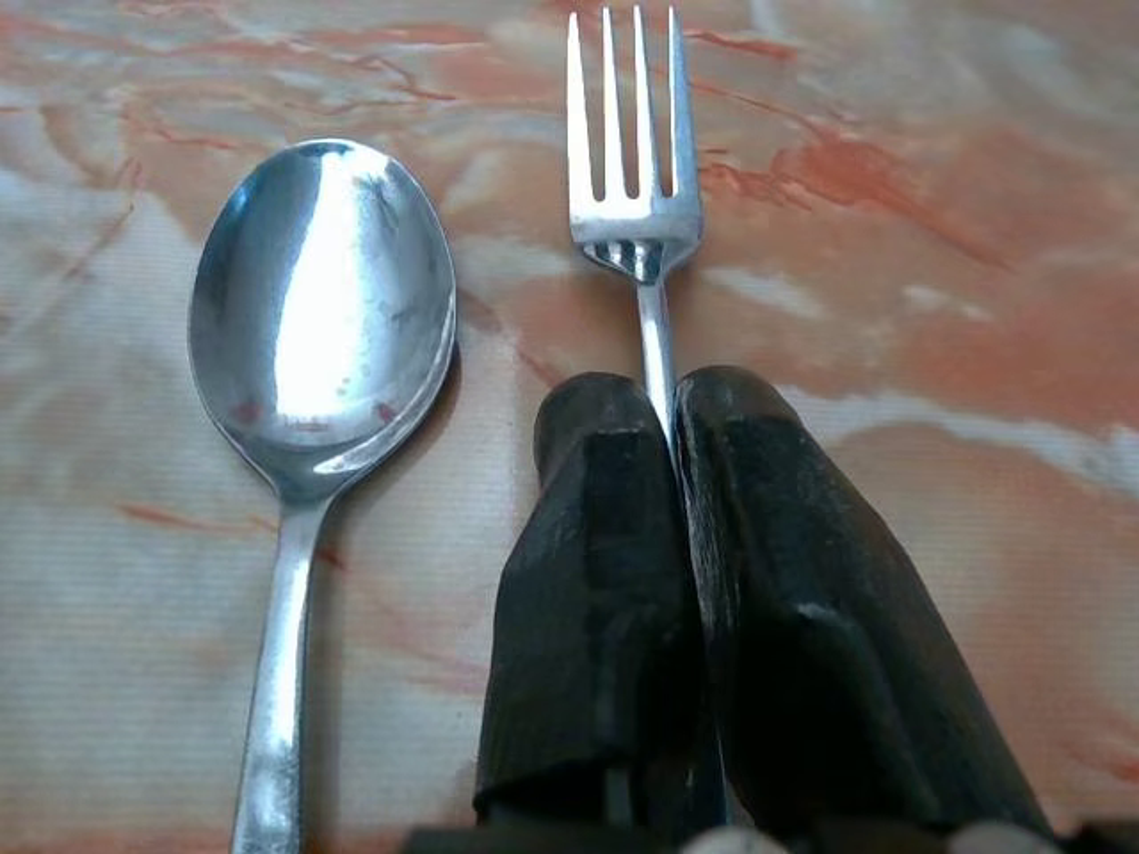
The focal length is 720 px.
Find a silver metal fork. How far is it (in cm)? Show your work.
Location: (638, 235)
Endpoints: (572, 233), (702, 227)
Size in pixels = √((702 - 572)² + (233 - 227)²) = 130 px
True size ≈ 2.3 cm
Distance = focal length × true size / size in pixels = 720 × 2.3 / 130 = 12.7 cm
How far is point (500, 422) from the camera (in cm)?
10.7
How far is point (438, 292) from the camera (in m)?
0.114
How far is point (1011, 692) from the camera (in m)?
0.094
